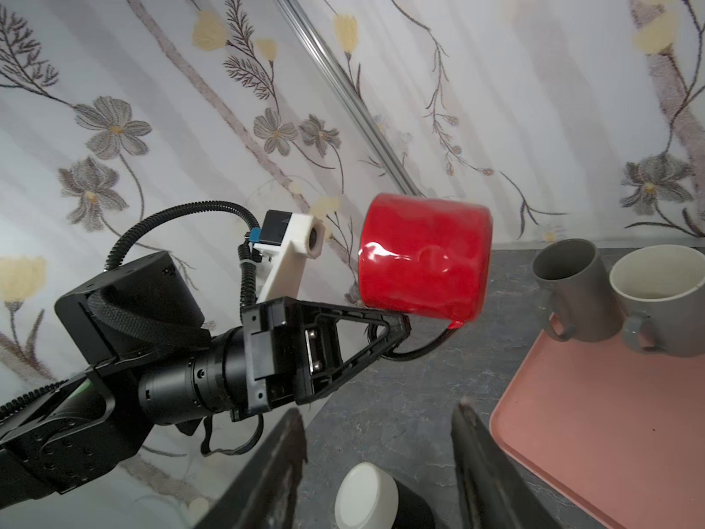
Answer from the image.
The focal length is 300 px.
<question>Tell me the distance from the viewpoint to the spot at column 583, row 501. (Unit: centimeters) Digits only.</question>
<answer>29.0</answer>
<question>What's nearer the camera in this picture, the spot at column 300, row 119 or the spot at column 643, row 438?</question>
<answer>spot at column 643, row 438</answer>
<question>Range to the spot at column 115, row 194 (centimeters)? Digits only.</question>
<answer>59.4</answer>
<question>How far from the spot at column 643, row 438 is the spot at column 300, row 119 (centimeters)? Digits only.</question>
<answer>78.5</answer>
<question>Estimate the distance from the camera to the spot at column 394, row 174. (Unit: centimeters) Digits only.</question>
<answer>81.9</answer>
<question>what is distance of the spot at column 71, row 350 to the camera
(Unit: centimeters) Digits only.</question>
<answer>57.8</answer>
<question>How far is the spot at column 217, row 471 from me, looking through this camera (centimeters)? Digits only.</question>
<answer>67.6</answer>
